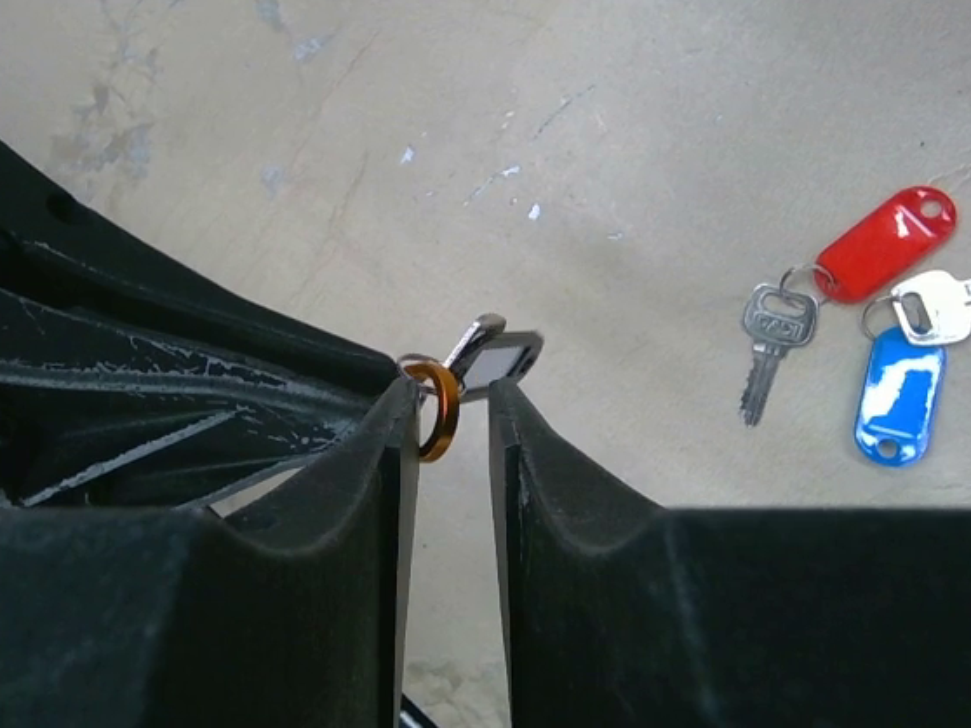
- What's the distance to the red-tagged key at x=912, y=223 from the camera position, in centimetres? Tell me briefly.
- The depth of the red-tagged key at x=912, y=223 is 23.0 cm.
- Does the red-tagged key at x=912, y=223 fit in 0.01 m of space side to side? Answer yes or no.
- no
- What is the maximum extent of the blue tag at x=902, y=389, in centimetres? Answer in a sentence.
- In the real world, the longest dimension of the blue tag at x=902, y=389 is about 4.1 cm.
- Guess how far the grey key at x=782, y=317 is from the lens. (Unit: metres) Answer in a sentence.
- The grey key at x=782, y=317 appears at a camera distance of 0.250 m.
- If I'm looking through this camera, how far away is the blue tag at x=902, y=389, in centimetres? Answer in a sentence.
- From the viewpoint of this photo, the blue tag at x=902, y=389 is 22.9 cm away.
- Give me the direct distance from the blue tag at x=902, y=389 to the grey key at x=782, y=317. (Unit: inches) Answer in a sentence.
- distance from the blue tag at x=902, y=389 to the grey key at x=782, y=317 is roughly 1.8 in
